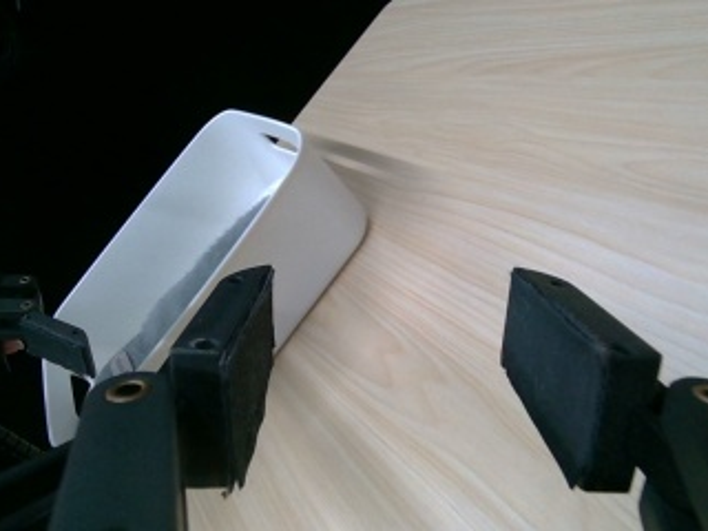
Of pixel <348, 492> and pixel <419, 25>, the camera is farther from pixel <419, 25>.
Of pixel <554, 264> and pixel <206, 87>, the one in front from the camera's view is pixel <554, 264>.
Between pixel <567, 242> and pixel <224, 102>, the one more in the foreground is pixel <567, 242>.
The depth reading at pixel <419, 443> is 0.268 m.
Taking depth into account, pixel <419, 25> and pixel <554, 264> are 0.357 m apart.
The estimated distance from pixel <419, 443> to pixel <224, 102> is 0.954 m.
